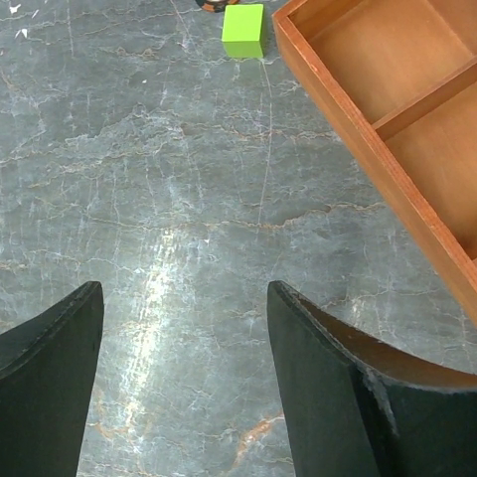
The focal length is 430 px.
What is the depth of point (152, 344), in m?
0.305
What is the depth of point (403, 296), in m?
0.259
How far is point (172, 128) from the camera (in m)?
0.310
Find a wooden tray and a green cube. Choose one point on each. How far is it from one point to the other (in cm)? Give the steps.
Wooden tray: at (458, 86), depth ≈ 24.1 cm
Green cube: at (241, 40), depth ≈ 27.5 cm
Gap in the image plane ≈ 12.5 cm
Depth gap = 27.5 - 24.1 = 3.4 cm
Distance = √(gap in the image plane² + depth gap²) = √(12.5² + 3.4²) = 13.0 cm
